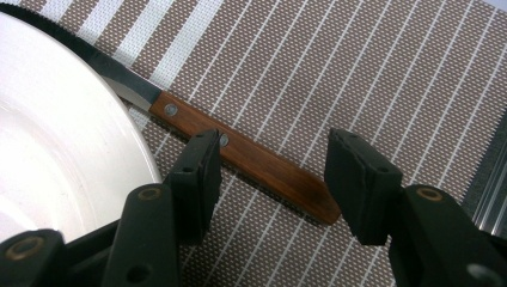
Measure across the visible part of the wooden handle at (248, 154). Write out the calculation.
Actual span ~ 1.4 cm
Edges: (239, 170), (256, 143)
Apparent span = sqrt((256 - 239)**2 + (170 - 143)**2) = 32 px
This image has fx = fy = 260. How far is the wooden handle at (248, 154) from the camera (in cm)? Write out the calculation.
Distance from the camera = focal length * actual span / apparent span = 260 * 1.4 / 32 = 11.4 cm
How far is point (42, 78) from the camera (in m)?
0.09
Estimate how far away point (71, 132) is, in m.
0.10
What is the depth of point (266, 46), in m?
0.13
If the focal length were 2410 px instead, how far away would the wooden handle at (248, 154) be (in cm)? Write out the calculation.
Distance from the camera = focal length * actual span / apparent span = 2410 * 1.4 / 32 = 105.4 cm
